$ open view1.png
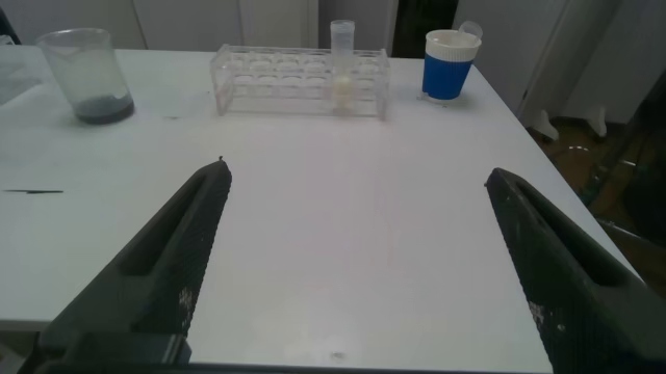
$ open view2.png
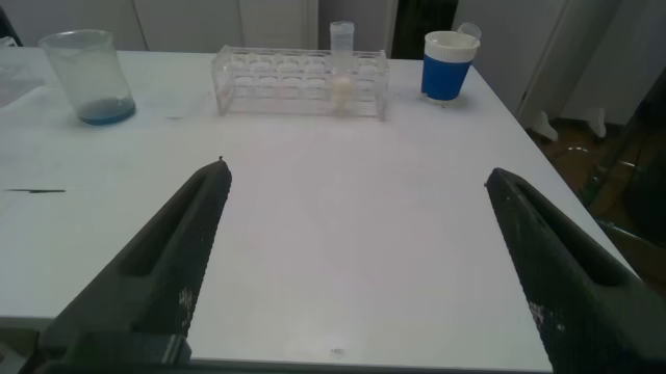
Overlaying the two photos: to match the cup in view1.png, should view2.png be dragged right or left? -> right
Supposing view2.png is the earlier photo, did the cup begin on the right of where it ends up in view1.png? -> no
